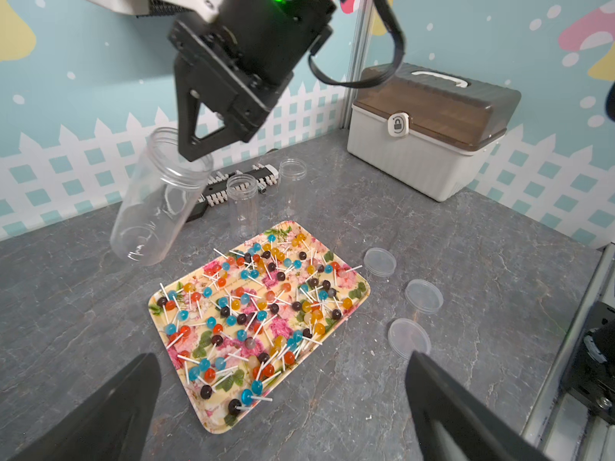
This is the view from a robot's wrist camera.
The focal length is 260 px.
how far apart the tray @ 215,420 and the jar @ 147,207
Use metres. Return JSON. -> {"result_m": 0.236}
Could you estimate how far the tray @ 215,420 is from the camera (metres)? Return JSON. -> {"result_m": 0.289}
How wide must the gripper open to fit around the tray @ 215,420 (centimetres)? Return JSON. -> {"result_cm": 20.7}
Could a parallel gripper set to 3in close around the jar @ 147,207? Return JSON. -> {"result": true}
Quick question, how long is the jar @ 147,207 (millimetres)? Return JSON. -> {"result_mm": 104}
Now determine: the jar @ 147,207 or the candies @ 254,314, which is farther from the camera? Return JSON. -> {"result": "candies"}
